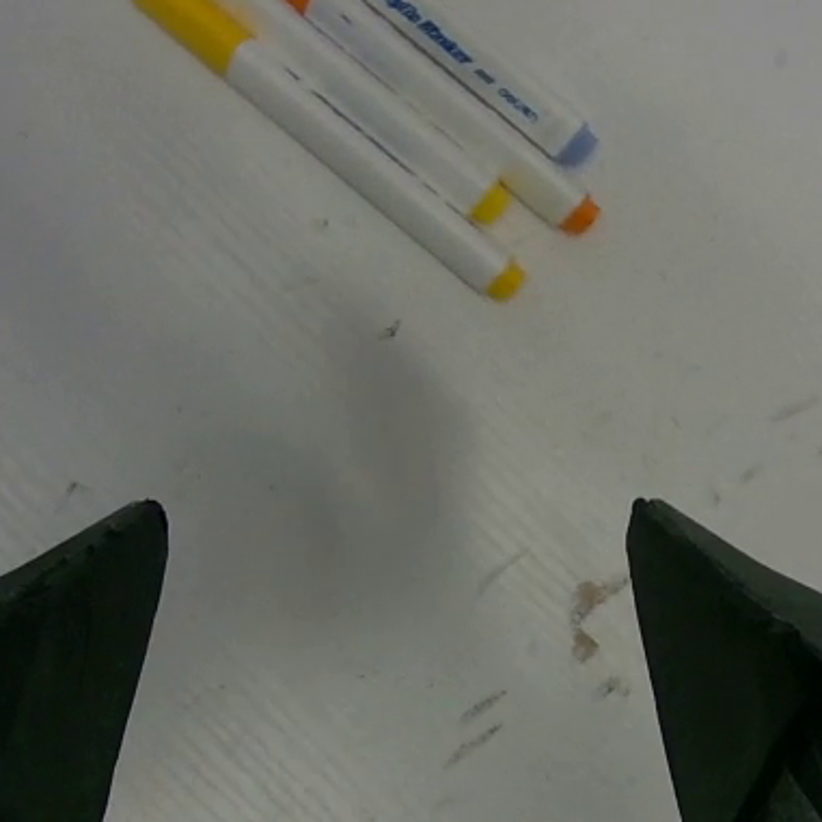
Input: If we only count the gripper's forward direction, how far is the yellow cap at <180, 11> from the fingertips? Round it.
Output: ~0.13 m.
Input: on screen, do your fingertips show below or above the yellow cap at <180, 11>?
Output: Below.
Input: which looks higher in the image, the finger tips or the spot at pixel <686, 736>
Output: The finger tips.
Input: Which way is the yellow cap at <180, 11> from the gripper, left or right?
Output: Left.
